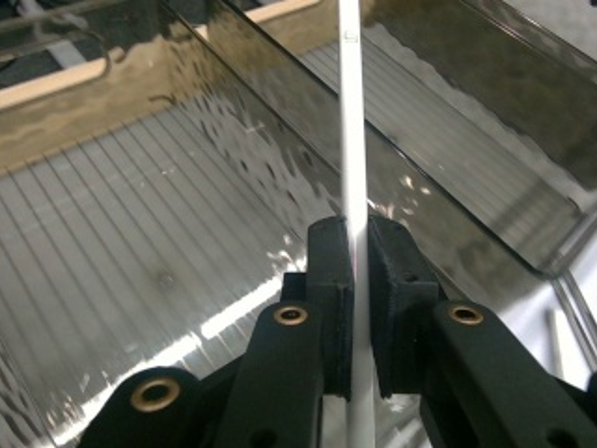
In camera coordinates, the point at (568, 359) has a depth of twenty-three centimetres.
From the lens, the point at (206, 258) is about twenty-three centimetres away.
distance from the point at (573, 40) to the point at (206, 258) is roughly forty-one centimetres
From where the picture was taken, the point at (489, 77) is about thirty centimetres away.
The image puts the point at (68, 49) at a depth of twenty-three centimetres.
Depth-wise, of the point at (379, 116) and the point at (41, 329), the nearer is the point at (41, 329).
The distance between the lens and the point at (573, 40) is thirty-eight centimetres.
